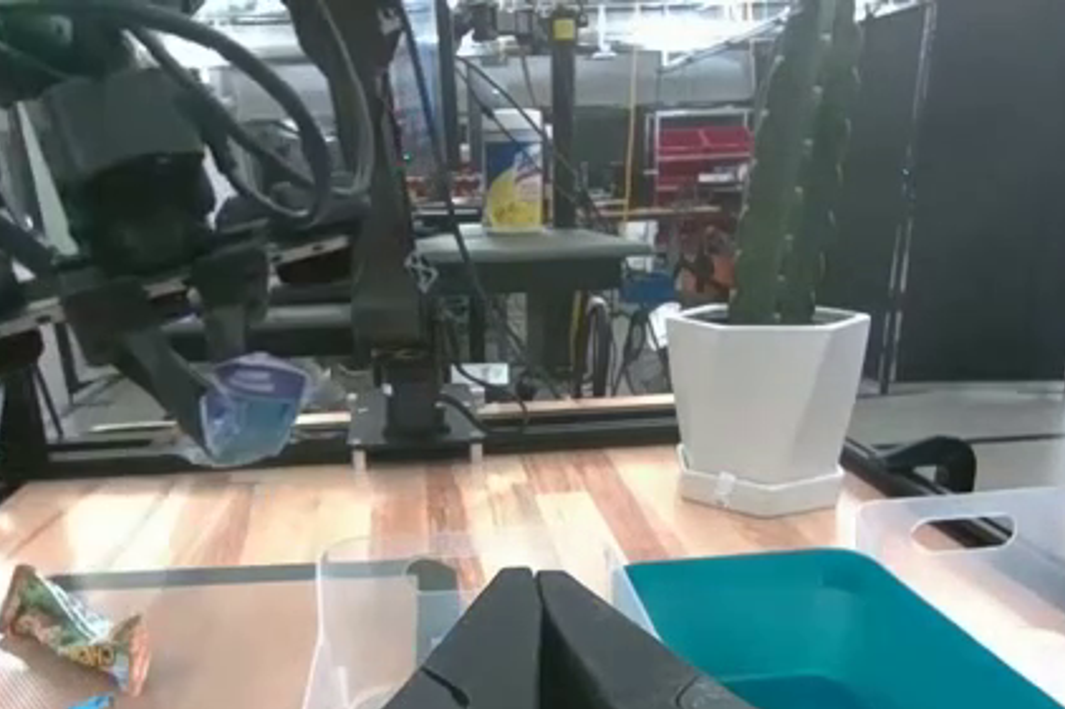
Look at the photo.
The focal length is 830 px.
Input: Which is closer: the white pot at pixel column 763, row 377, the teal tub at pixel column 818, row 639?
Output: The teal tub.
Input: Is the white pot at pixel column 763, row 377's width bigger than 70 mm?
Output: Yes.
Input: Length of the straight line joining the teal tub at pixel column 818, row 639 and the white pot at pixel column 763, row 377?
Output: 0.238 m.
